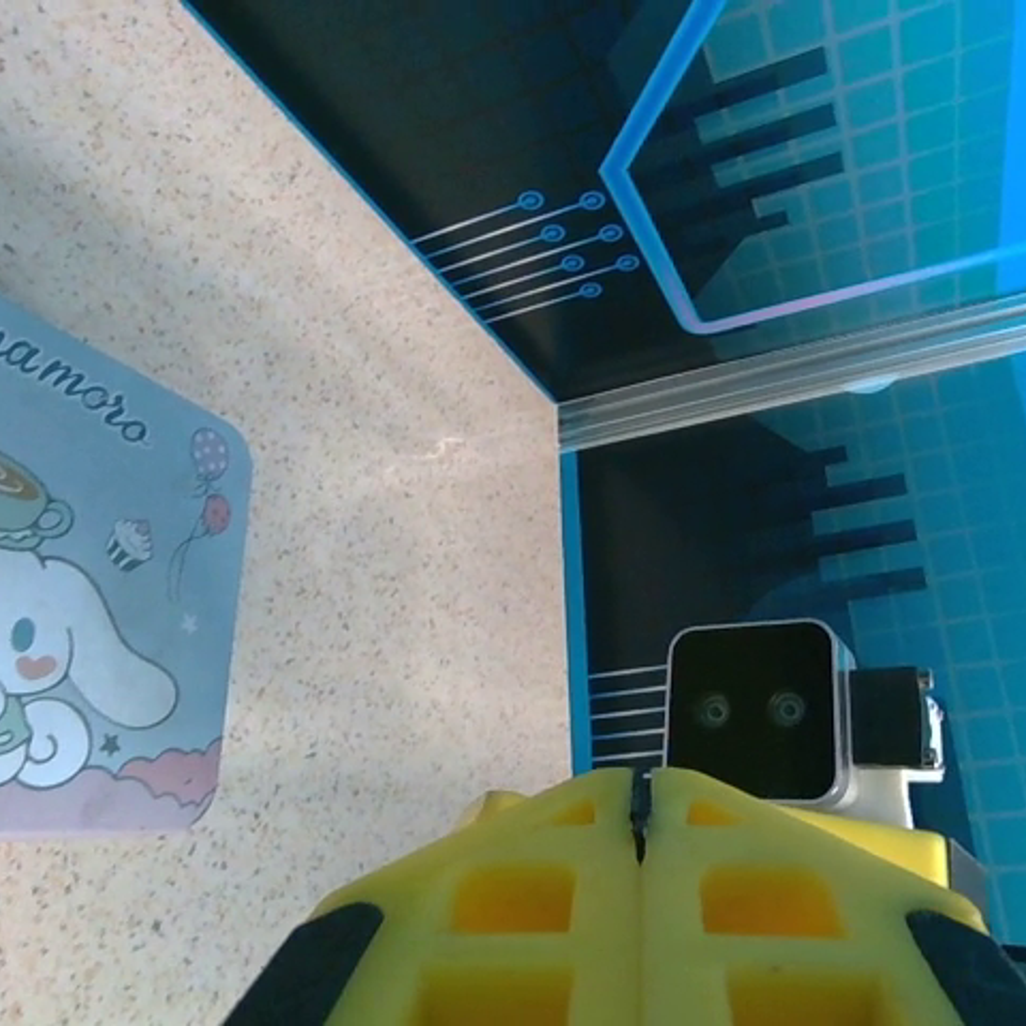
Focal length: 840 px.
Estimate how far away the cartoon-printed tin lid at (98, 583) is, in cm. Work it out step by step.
Actual size ≈ 12.8 cm
Edges: (98, 353), (98, 830)
Apparent size = 830 - 353 = 477 px
Distance = focal length * actual size / apparent size = 840 * 12.8 / 477 = 22.5 cm
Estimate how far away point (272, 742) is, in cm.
37.1
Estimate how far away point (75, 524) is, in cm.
21.7
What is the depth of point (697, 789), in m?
0.084
